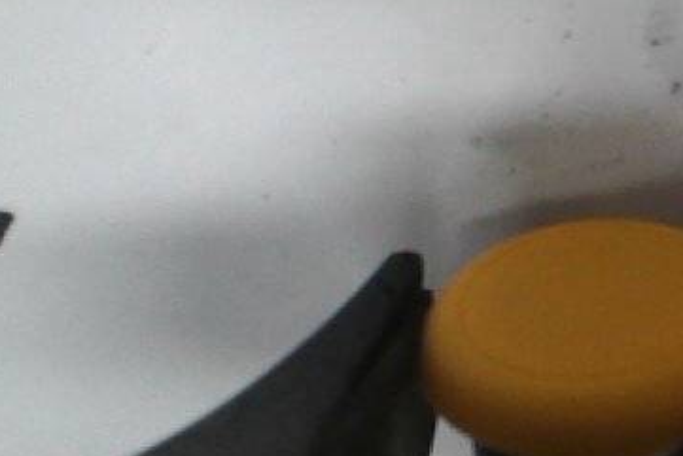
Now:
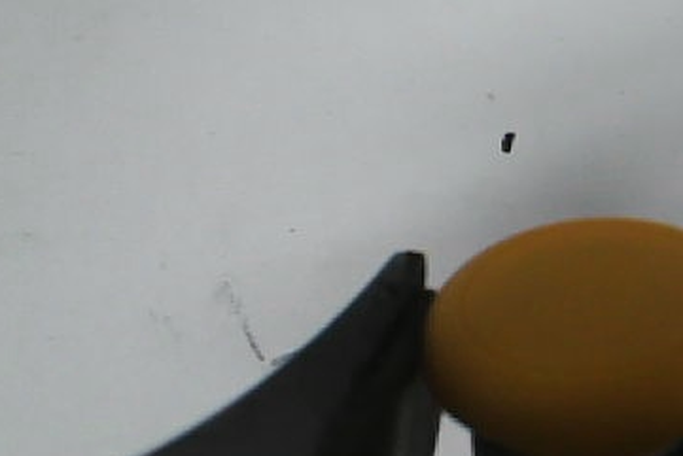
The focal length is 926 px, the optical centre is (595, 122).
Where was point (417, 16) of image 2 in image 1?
out of view
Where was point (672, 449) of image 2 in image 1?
on the gripper
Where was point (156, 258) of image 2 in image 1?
out of view
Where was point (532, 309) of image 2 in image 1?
moved
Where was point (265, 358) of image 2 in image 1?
out of view
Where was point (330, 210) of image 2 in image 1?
out of view
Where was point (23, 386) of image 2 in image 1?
out of view
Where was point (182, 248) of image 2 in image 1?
out of view
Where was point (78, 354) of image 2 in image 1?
out of view
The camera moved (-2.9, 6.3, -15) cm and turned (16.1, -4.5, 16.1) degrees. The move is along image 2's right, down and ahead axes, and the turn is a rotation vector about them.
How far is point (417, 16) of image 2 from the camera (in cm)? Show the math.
Match in image 1: out of view, so can't triangulate
Estimated depth ≈ 26.5 cm
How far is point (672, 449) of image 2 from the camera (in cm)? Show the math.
Match in image 1: it moves with the camera, so can't triangulate
Estimated depth ≈ 9.0 cm
